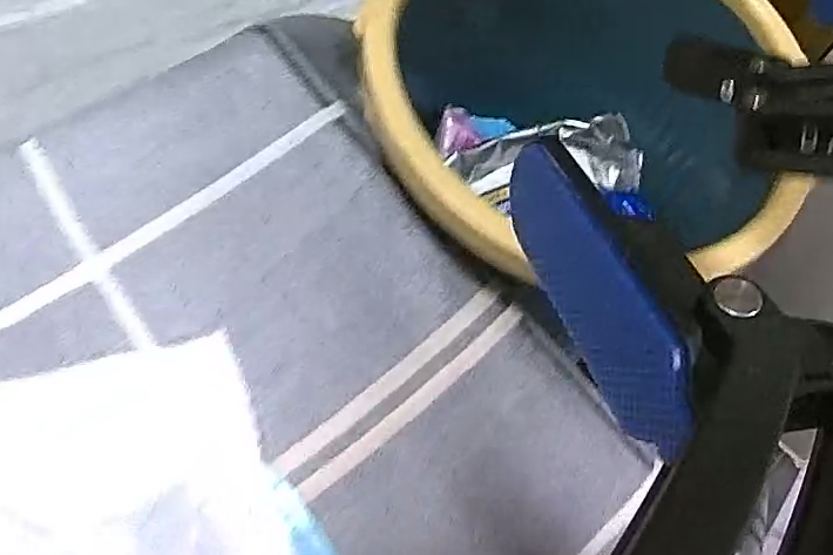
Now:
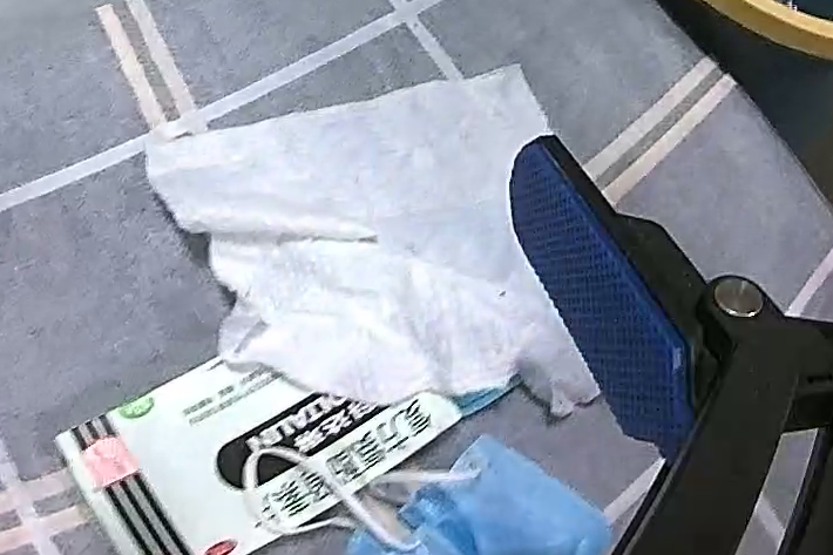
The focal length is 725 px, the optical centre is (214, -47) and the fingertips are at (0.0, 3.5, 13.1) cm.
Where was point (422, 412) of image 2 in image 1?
out of view
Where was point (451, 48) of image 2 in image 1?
[146, 308]
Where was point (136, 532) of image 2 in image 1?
out of view
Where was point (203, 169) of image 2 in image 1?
out of view
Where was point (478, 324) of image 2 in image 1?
out of view
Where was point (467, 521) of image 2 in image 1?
out of view
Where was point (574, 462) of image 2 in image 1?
out of view
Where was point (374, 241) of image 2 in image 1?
[42, 532]
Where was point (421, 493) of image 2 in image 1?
out of view
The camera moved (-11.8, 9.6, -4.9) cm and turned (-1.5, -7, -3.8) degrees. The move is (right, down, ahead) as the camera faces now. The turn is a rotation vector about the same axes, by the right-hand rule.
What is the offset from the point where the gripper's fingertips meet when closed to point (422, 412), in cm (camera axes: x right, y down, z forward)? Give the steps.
Same point in image 1: out of view, so can't triangulate
Depth: about 21.1 cm
Right of the camera: about 7.4 cm
Down from the camera: about 16.2 cm
Offset = (right, down, depth) - fingertips = (7.4, 16.2, 21.1) - (0.0, 3.5, 13.1) = (7.4, 12.7, 8.0) cm
Between the fingers? no
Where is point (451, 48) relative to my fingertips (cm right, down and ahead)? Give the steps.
Same point in image 1: (146, 308)
Lens distortion: too large to triangulate
Depth: about 33.2 cm
Right of the camera: about 11.3 cm
Down from the camera: about 4.6 cm
Offset = (right, down, depth) - fingertips = (11.3, 4.6, 33.2) - (0.0, 3.5, 13.1) = (11.3, 1.1, 20.1) cm
Between the fingers? no
